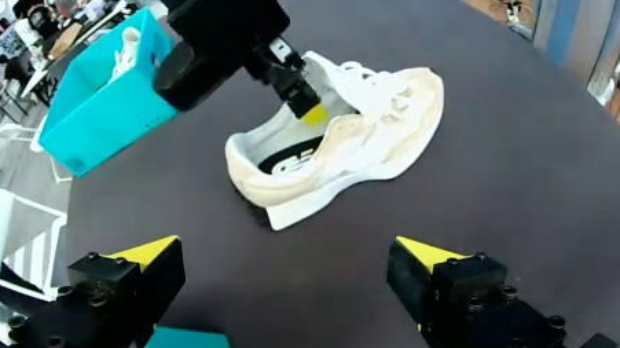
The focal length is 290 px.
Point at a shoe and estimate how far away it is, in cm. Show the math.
Pixel: (364, 146)
Opposite edges: (266, 212), (391, 73)
Size in the image = sqrt((391 - 266)^2 + (212 - 73)^2) = 187 px
Real size ≈ 21.1 cm
Depth = focal length * real size / size in the image = 290 * 21.1 / 187 = 32.7 cm
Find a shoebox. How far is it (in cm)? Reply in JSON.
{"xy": [99, 117], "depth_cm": 47.4}
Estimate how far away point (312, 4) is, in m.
0.655
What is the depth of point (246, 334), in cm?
26.6
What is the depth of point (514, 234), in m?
0.235
